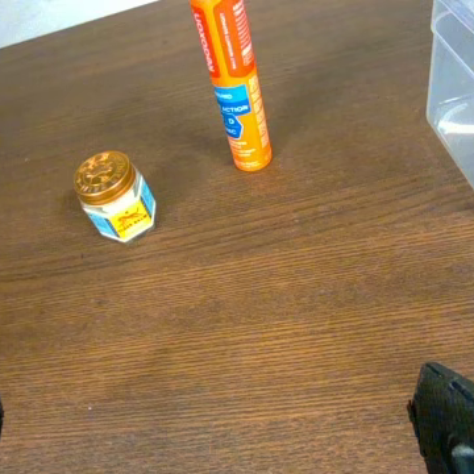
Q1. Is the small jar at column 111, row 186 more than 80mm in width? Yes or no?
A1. No

